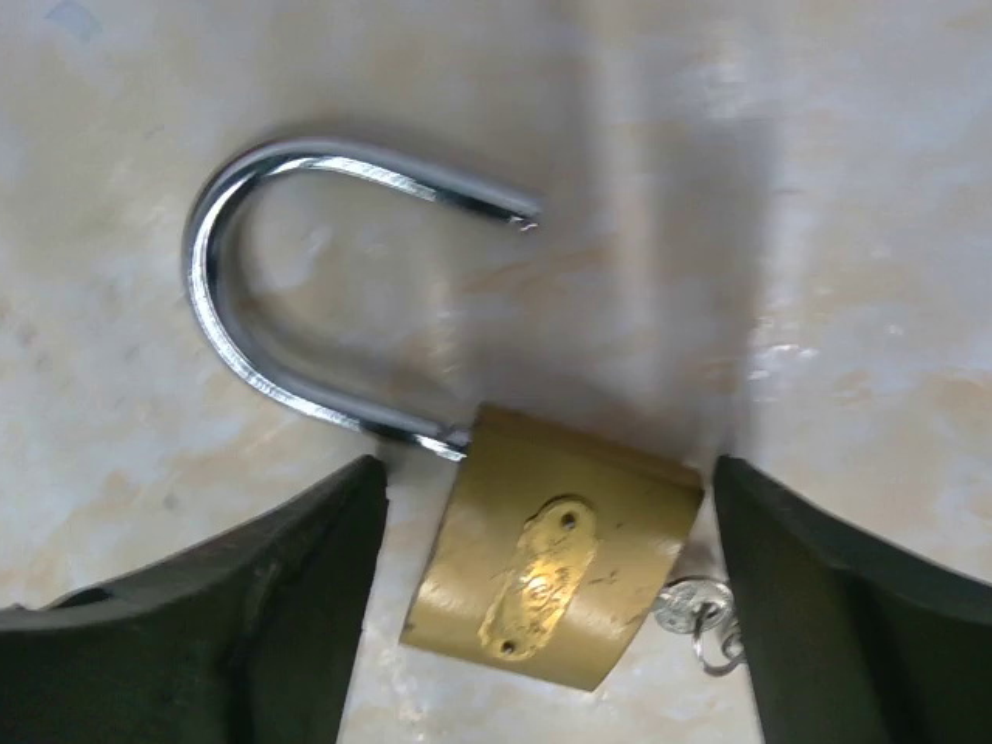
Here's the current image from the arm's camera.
Seen from the wrist camera, the slab-sided brass padlock seen at <571, 510> is offset from the fingertips by 0.3 cm to the right.
The distance from the camera to the slab-sided brass padlock seen at <571, 510> is 13.8 cm.
